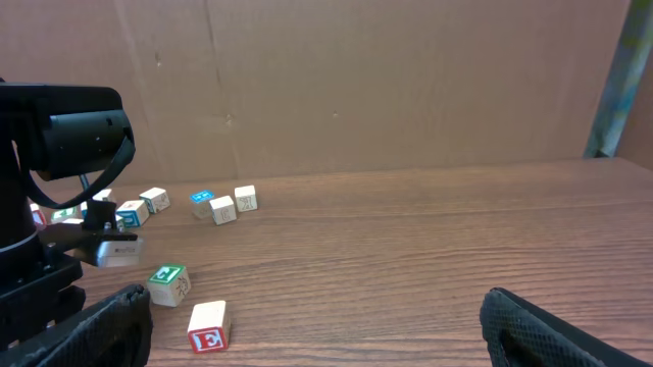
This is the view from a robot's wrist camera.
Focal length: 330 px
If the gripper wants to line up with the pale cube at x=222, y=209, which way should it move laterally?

Left

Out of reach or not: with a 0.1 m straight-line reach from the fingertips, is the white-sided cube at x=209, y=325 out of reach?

Yes

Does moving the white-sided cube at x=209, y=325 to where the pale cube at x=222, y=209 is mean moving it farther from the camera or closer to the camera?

Farther

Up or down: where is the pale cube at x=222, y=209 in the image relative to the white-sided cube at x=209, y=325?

Up

